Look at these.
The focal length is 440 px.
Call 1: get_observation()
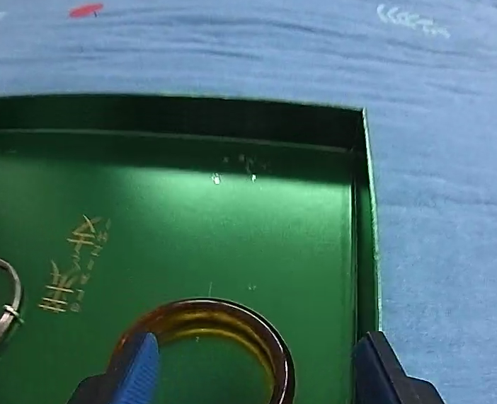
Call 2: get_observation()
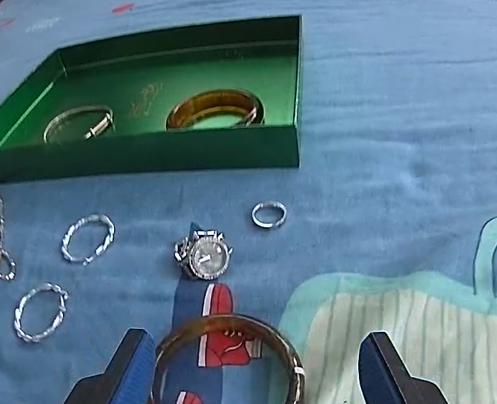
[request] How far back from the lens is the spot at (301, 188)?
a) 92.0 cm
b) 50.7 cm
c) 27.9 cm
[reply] c)
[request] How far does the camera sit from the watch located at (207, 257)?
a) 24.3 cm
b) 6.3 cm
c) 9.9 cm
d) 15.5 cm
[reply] a)
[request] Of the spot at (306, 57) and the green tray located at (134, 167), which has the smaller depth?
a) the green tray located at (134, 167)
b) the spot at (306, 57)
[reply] a)
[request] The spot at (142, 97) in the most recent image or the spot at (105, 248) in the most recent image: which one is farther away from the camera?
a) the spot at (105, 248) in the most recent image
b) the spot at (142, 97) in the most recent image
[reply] b)
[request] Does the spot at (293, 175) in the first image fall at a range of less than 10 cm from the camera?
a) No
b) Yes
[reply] a)
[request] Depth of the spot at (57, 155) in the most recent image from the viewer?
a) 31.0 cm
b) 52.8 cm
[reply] a)
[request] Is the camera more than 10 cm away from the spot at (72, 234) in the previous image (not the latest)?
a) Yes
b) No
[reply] a)
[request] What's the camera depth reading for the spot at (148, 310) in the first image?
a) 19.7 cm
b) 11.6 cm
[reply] a)
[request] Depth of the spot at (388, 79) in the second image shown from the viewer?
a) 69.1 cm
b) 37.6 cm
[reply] b)
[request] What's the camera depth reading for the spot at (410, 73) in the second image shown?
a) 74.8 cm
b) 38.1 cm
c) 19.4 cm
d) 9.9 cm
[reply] b)
